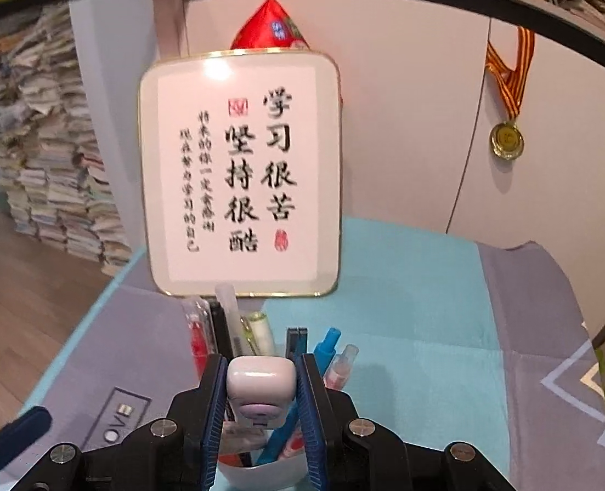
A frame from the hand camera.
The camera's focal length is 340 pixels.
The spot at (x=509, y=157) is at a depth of 18.8 in.
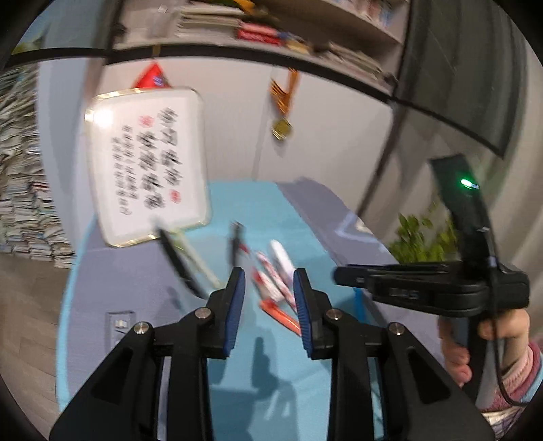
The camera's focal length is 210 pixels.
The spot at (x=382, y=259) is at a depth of 14.5 in.
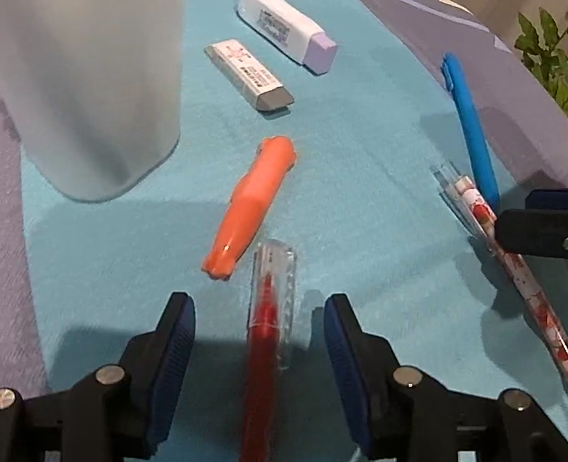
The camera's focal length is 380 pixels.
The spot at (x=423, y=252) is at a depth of 6.1 in.
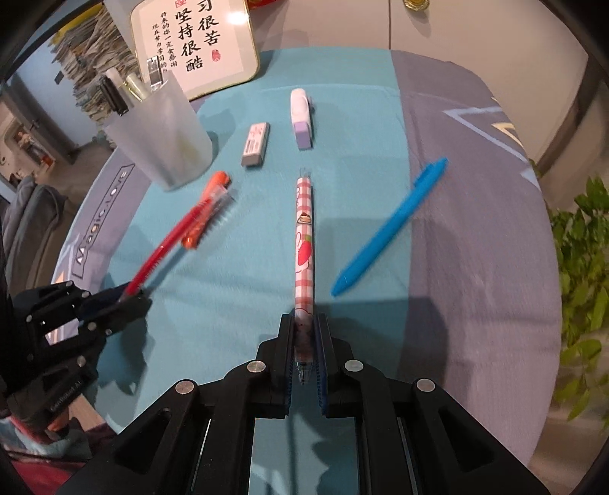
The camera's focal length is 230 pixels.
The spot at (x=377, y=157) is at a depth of 6.6 in.
